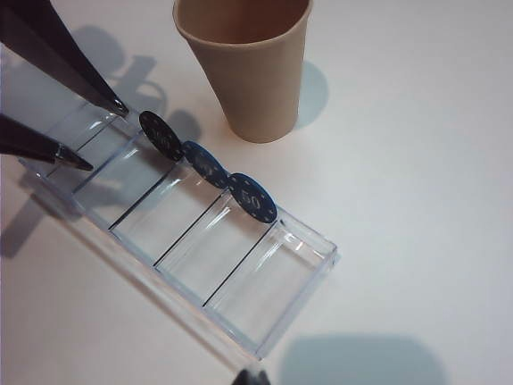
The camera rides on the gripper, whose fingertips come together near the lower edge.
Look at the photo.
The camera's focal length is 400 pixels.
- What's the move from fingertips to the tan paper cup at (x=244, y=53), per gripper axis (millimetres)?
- Left by 18mm, up by 42mm, forward by 159mm.
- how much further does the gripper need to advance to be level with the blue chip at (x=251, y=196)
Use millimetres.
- 151mm.
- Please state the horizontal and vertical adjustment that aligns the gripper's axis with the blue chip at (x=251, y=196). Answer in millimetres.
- Left by 18mm, down by 37mm.
